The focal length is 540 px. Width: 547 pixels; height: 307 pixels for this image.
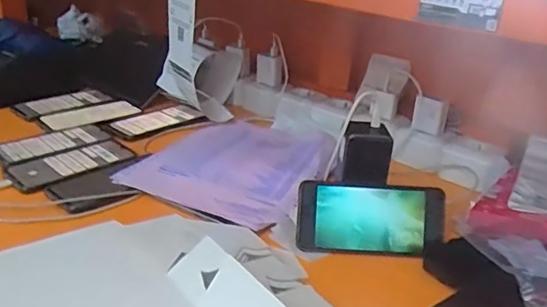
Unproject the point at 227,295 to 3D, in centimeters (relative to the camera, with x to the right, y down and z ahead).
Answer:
(-3.9, 12.3, 46.4)

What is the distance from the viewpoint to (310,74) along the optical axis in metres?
1.038

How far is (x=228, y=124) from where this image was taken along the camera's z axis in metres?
0.898

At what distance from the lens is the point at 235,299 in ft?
1.499

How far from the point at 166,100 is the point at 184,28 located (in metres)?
0.226

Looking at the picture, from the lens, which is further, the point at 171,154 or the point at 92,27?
the point at 92,27

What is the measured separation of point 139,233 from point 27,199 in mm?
185

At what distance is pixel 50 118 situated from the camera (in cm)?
91.3

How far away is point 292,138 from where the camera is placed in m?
0.871

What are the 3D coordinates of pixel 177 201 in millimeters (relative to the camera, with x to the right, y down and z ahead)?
(-121, 61, 682)

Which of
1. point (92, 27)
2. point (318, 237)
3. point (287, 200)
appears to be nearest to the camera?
point (318, 237)

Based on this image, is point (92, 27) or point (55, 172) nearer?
point (55, 172)

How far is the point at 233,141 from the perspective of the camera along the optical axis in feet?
2.716

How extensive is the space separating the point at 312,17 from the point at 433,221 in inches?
20.78

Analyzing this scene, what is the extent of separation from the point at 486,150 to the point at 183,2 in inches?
20.39

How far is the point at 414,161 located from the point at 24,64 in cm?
72.9

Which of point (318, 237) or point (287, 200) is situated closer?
point (318, 237)

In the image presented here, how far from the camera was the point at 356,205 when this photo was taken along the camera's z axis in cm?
61.3

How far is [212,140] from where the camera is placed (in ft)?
2.697

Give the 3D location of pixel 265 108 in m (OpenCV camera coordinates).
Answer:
(-0.014, -0.084, 1.013)

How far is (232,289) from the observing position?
46.4cm

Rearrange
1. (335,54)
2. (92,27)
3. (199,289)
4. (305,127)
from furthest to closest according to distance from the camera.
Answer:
(92,27) → (335,54) → (305,127) → (199,289)

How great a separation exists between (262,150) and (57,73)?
20.52 inches
